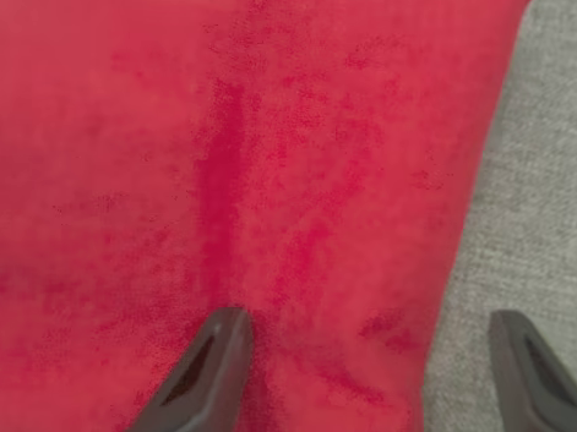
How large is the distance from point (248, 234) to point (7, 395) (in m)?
0.05

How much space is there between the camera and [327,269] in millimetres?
106

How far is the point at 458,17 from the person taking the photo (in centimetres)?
10.8

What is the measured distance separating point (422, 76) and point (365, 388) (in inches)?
2.17

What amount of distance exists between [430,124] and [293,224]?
0.099ft

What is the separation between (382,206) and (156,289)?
1.73 inches

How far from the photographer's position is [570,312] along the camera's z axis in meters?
0.10

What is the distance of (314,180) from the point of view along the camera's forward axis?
0.11 meters

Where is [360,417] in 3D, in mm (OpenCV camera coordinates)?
(12, 34, 99)

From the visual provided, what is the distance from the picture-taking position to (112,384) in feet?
0.37

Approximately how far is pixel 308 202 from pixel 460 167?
0.091 feet

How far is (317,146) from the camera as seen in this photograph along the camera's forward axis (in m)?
0.11

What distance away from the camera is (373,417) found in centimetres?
9.8

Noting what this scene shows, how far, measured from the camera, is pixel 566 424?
7.5cm

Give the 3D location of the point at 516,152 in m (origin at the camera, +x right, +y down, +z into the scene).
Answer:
(0.045, -0.012, 0.117)

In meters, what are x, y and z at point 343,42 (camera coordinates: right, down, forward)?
(0.010, -0.031, 0.111)

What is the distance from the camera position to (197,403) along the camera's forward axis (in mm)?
83

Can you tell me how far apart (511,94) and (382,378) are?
0.209 ft
